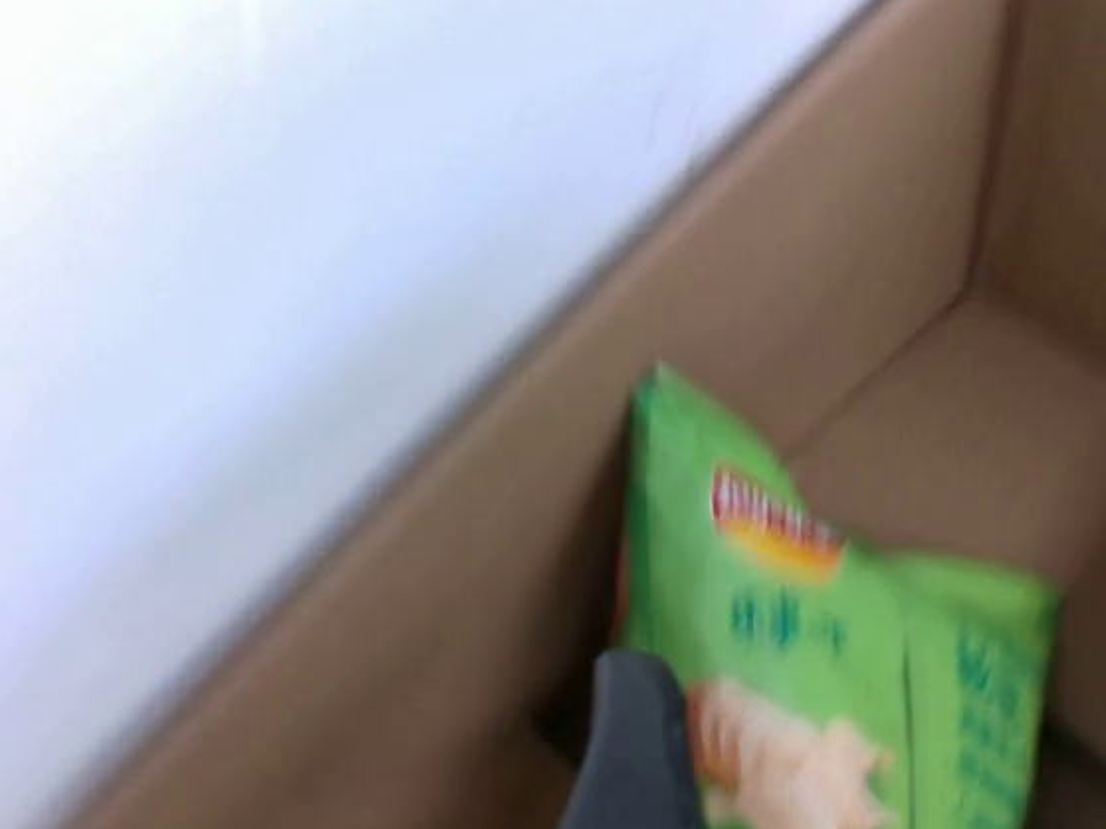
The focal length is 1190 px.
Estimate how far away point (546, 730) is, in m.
0.371
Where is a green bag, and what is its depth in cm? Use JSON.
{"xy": [861, 683], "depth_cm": 27.1}
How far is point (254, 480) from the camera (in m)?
0.249
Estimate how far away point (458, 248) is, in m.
0.248
